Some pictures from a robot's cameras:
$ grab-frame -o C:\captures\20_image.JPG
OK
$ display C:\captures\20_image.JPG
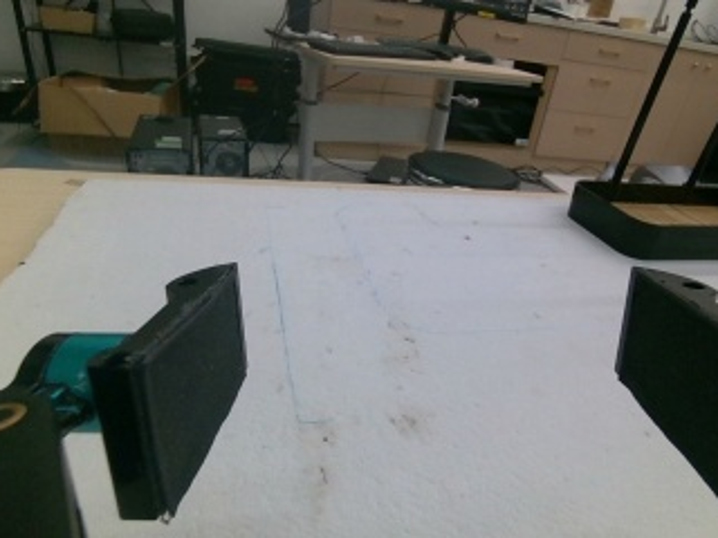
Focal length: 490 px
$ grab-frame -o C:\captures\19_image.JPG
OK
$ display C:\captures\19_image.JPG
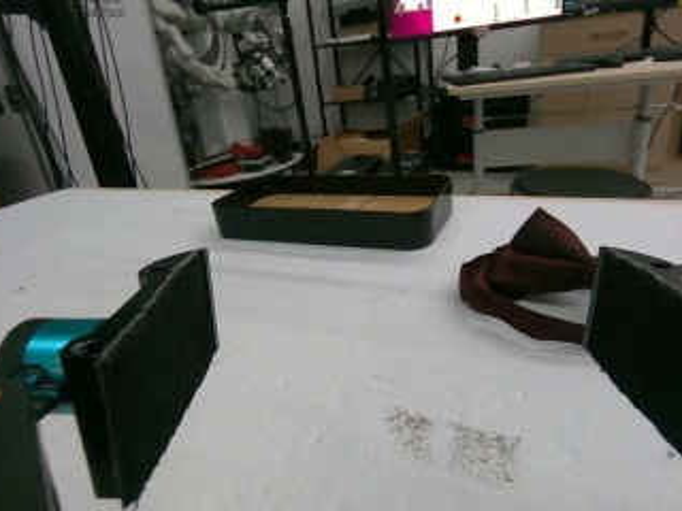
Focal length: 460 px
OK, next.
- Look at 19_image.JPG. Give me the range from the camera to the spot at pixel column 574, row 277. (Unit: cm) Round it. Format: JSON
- {"estimate_cm": 24}
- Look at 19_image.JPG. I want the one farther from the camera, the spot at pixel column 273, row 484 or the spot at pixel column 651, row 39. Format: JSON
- {"estimate": "spot at pixel column 651, row 39"}
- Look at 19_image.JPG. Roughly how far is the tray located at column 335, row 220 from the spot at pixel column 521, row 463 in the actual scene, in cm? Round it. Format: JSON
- {"estimate_cm": 23}
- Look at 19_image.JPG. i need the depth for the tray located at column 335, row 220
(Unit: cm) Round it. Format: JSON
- {"estimate_cm": 35}
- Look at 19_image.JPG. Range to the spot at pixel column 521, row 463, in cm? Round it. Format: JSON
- {"estimate_cm": 16}
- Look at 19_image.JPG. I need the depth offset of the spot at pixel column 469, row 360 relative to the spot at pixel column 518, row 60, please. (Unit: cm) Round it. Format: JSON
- {"estimate_cm": -219}
